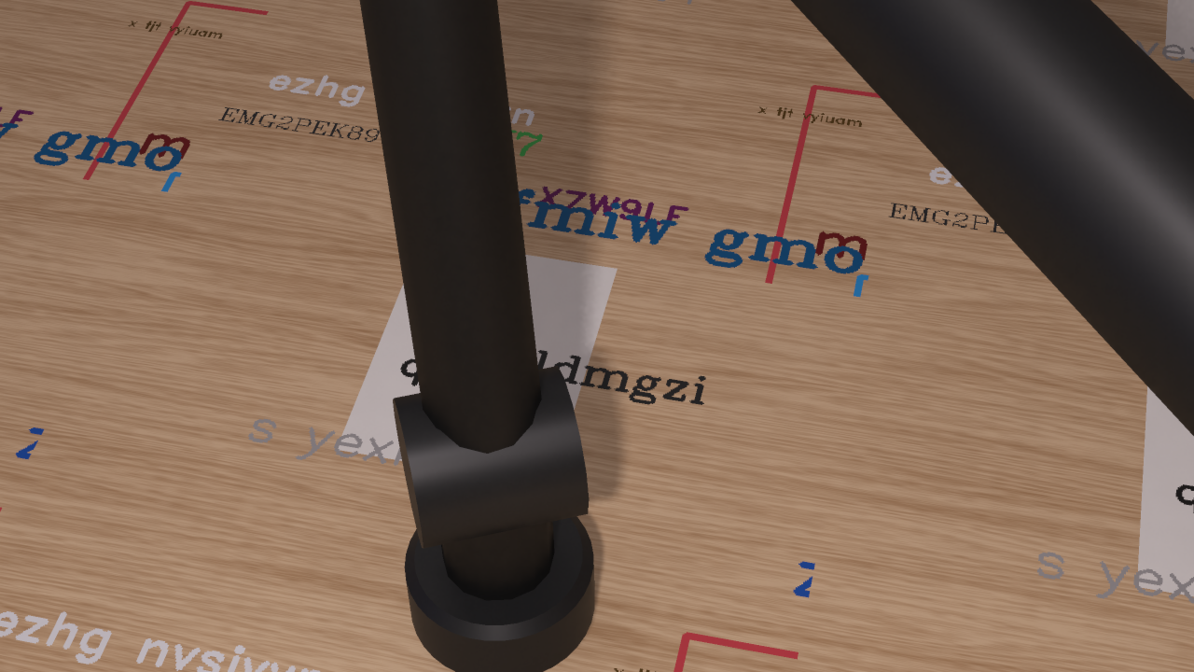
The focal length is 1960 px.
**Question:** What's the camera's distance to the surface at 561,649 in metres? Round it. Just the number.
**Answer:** 0.73

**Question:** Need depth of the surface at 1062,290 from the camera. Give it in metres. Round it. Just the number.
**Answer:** 0.36

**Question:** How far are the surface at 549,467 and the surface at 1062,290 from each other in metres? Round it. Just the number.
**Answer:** 0.33

